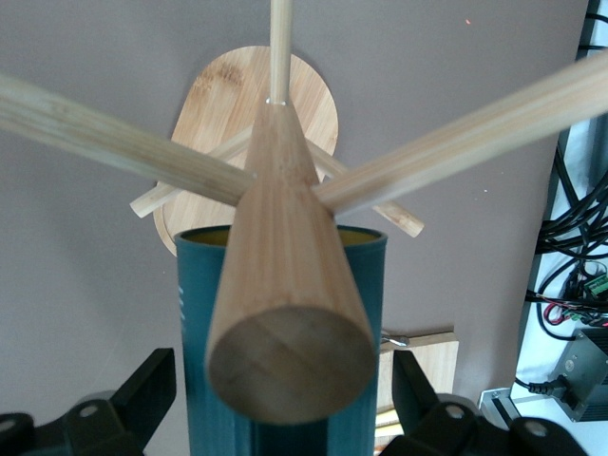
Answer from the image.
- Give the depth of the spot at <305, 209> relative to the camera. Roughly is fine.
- 7 centimetres
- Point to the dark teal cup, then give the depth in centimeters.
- <201, 328>, 11 centimetres
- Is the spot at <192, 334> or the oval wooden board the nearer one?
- The spot at <192, 334>
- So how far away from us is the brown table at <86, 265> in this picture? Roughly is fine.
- 37 centimetres
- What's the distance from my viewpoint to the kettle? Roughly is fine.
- I don't see a kettle.
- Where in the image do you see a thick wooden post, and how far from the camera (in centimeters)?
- <285, 313>, 5 centimetres
